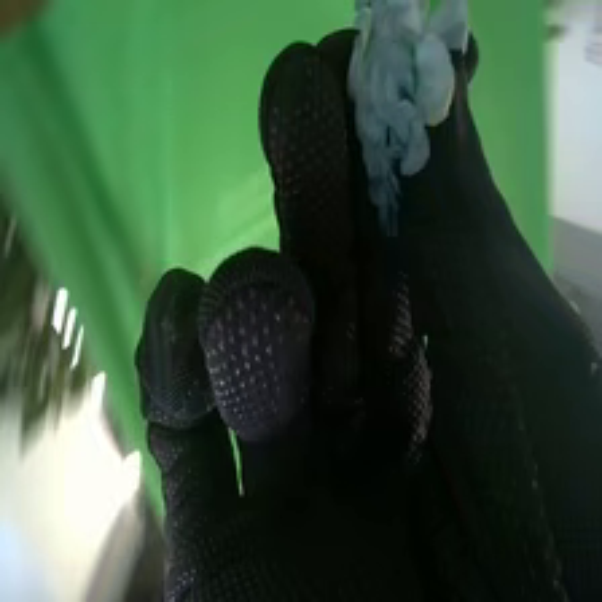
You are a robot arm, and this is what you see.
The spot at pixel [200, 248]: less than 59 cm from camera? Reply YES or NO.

NO

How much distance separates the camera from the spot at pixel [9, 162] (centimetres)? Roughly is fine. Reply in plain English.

The spot at pixel [9, 162] is at a depth of 100 cm.

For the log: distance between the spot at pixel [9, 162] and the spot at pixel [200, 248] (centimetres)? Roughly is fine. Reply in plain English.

The real-world distance between the spot at pixel [9, 162] and the spot at pixel [200, 248] is approximately 62 cm.

